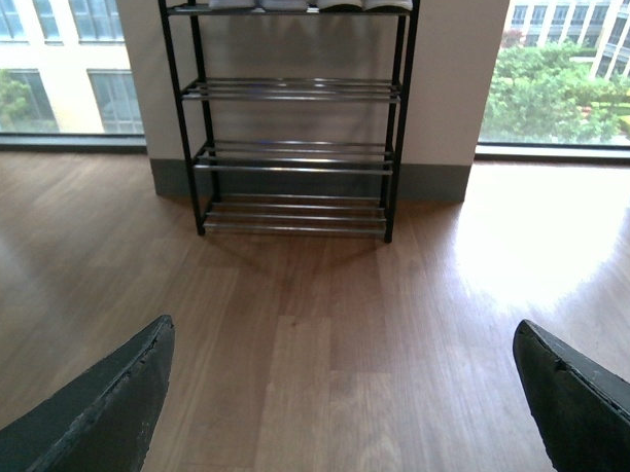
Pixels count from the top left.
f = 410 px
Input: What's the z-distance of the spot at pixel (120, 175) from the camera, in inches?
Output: Its depth is about 55.4 inches.
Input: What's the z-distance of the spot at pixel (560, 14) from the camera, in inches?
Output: Its depth is about 48.2 inches.
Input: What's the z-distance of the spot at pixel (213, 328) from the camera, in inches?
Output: Its depth is about 31.4 inches.
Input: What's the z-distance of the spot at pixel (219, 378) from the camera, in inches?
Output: Its depth is about 27.5 inches.
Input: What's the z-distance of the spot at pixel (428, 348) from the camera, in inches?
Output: Its depth is about 29.8 inches.
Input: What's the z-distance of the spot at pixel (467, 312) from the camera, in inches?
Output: Its depth is about 32.9 inches.
